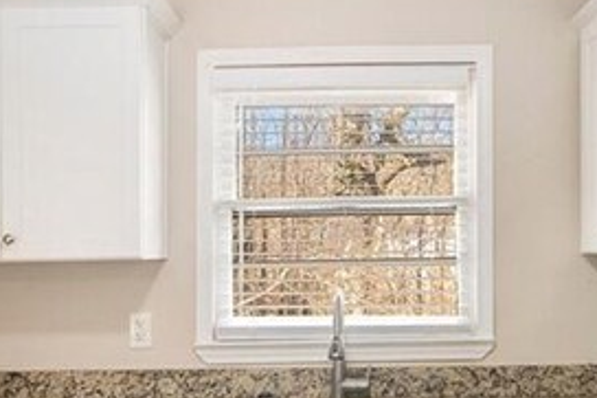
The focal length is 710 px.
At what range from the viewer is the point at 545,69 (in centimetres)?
238

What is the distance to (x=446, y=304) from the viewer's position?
240 cm

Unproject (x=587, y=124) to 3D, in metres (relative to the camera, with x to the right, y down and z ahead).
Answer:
(0.92, -0.23, 2.25)

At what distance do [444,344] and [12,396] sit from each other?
4.71 feet

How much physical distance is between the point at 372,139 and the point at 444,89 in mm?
293

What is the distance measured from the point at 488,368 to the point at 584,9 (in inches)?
46.5

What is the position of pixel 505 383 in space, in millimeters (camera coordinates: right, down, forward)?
(689, 611, 2279)

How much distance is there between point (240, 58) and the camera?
2.43 metres

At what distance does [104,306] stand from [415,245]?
1.06 meters

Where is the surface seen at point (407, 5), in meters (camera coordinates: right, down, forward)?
(0.37, -0.63, 2.42)

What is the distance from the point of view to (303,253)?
2.44 metres

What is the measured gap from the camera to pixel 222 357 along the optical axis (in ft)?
7.70

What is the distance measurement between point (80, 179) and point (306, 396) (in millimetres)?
972

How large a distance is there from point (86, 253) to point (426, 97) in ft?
3.98

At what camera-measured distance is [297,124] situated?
8.13ft

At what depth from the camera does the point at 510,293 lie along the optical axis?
7.62 ft

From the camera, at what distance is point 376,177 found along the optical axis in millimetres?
2450

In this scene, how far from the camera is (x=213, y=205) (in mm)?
2411
